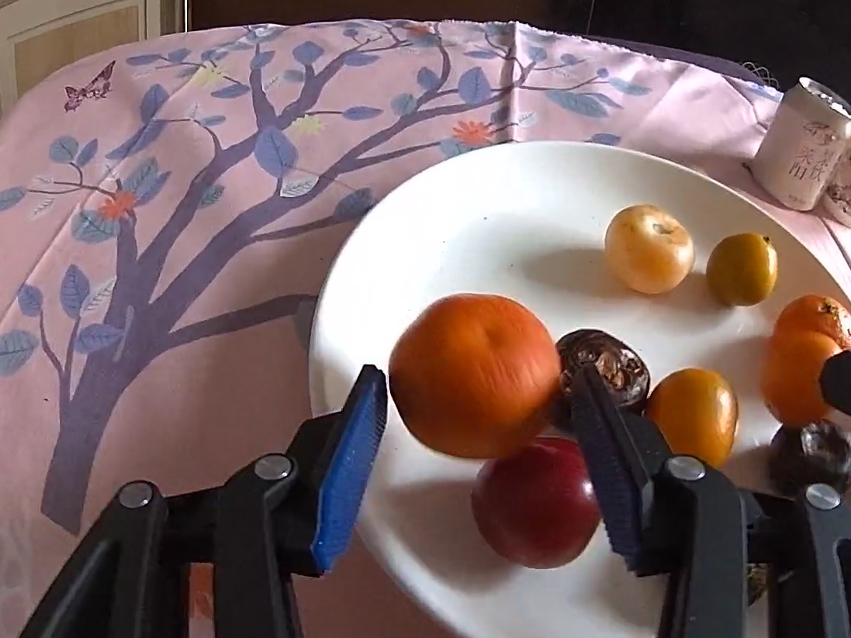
How wide is the large orange at x=474, y=367 from the gripper's point of view?
A) 3.3 inches
B) 0.4 inches
C) 0.8 inches
D) 1.6 inches
-> D)
What's the camera's distance to the white plate?
A) 9.2 inches
B) 13.7 inches
-> A)
Give me the range from the camera to the dark chestnut-like fruit at x=814, y=454.
A) 5.5 inches
B) 11.7 inches
-> A)
Estimate the real-world distance between the large orange at x=474, y=367 and the white plate at x=508, y=220.
A) 2.3 inches
B) 5.4 inches
C) 3.5 inches
D) 8.3 inches
-> B)
What's the z-distance of the large orange at x=474, y=367 from the camera?
A) 2.4 inches
B) 4.1 inches
-> B)
